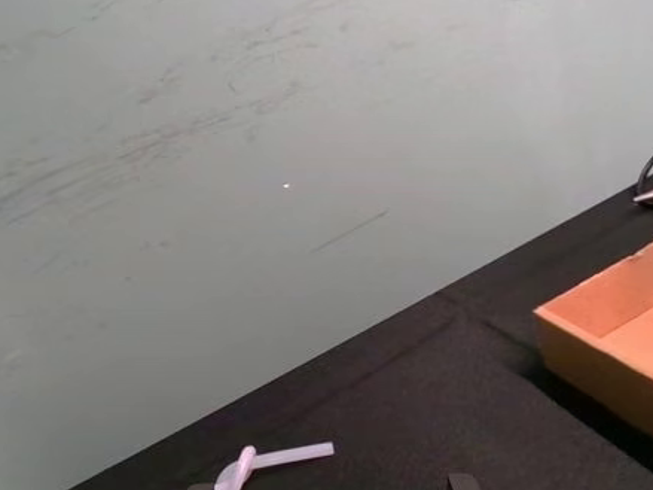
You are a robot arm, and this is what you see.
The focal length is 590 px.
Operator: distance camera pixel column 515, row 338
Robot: about 14.4 in
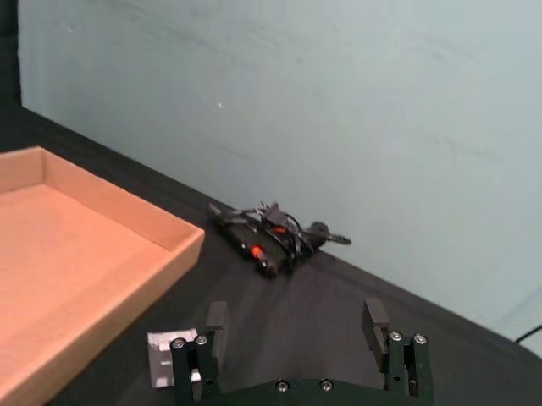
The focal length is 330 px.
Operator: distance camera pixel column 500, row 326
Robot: about 28.0 in
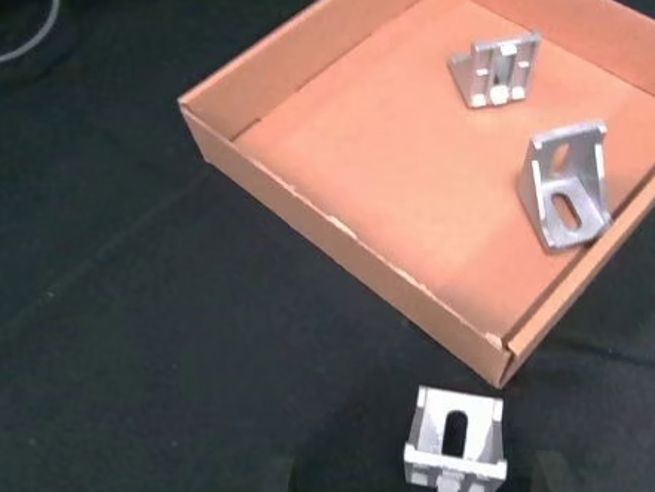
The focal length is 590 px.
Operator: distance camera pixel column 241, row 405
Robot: about 10.0 in
